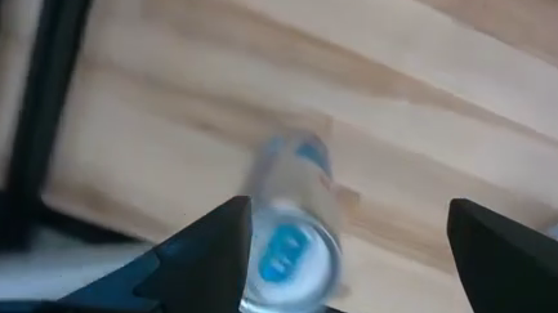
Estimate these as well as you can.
[INFO] the can at (293, 273) from fingertips, gripper axes (centimeters; positive means right and down and forward): -1.9, 5.8, 5.0
